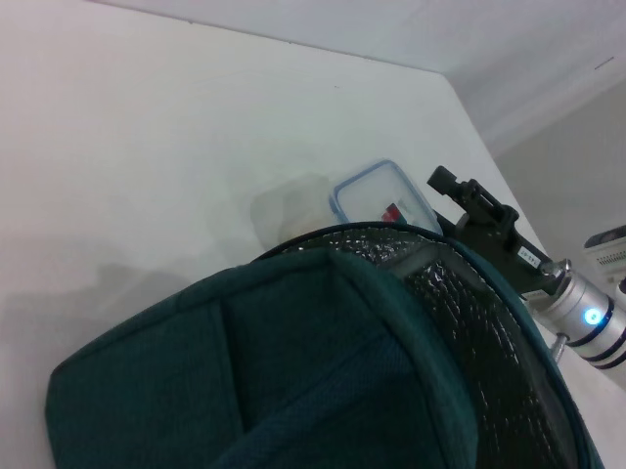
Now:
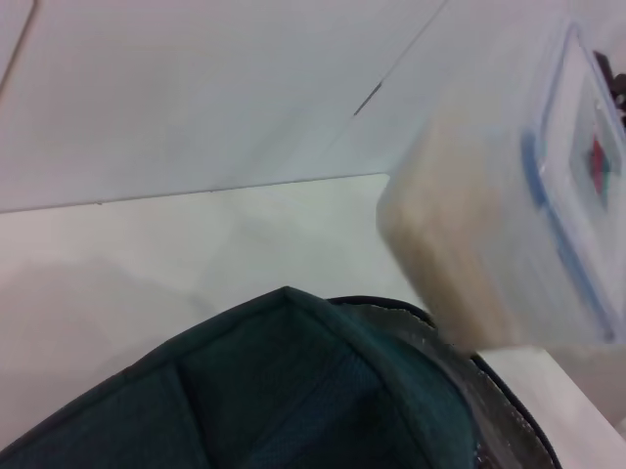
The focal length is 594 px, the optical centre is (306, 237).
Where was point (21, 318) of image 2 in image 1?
[120, 98]
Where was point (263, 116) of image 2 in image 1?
out of view
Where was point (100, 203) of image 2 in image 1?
[191, 23]
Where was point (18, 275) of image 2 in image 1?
[120, 62]
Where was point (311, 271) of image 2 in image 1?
[362, 139]
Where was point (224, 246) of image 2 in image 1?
[290, 94]
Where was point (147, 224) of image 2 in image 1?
[228, 53]
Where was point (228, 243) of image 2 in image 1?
[294, 92]
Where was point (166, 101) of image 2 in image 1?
out of view
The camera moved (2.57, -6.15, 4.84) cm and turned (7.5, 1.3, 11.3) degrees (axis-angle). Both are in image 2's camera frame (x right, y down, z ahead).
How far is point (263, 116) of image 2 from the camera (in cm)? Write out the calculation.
Same point in image 1: out of view, so can't triangulate
Depth ≈ 49.5 cm
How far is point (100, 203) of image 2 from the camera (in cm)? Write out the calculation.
Same point in image 1: (191, 23)
Lens distortion: small
Without the rotation = (191, 23) rotated by (-7.5, -1.3, -11.3) degrees = (150, 133)
Disparity in y = 133 − 203 = -70 px
Pixels from centre = 133 − 237 = -104 px
Depth = (focal length × move down − pixels from centre × move ahead) ÷ disparity = (594 × (-6.15) − (-104) × 4.84) ÷ (-70) = (-3653.1 − (-503.36)) ÷ (-70) = -3149.74 ÷ (-70) = 45.0 cm
